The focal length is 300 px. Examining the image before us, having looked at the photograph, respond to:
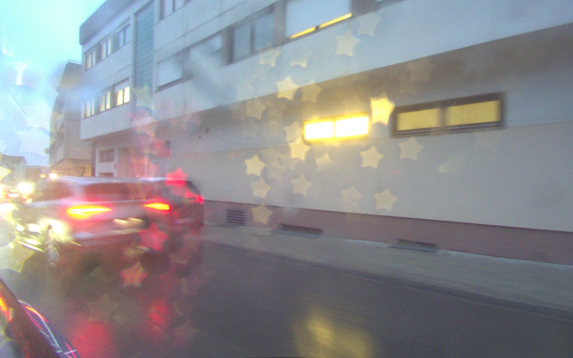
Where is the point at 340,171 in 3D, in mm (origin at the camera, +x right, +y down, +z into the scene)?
(1551, -159, 7843)

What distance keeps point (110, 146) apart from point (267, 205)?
13417mm

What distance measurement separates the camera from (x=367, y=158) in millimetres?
7375

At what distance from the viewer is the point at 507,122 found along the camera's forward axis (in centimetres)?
559

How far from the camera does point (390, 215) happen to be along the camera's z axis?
22.8 ft

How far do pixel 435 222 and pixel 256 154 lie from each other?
18.6ft

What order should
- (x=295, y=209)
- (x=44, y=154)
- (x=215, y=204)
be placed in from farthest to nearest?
(x=44, y=154), (x=215, y=204), (x=295, y=209)

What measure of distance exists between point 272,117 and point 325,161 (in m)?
2.47

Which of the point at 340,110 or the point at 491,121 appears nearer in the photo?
the point at 491,121

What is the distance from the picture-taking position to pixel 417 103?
668 centimetres

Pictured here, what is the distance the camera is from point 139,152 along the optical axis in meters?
18.4

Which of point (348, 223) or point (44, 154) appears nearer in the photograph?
point (348, 223)

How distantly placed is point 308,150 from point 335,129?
982 mm

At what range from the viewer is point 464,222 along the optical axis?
6.00m

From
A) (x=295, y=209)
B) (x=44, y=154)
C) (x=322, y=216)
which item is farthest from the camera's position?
(x=44, y=154)

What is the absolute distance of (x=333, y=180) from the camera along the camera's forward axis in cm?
800

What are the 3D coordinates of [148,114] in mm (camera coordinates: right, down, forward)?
(-5942, -2748, 13204)

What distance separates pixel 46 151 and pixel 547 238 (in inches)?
2215

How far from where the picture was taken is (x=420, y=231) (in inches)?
258

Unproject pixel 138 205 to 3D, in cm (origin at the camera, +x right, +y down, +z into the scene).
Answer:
(-225, 42, 469)

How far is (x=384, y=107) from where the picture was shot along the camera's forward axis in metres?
7.14

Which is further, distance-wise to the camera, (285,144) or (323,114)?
(285,144)

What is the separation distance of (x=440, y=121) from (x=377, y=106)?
1.49m
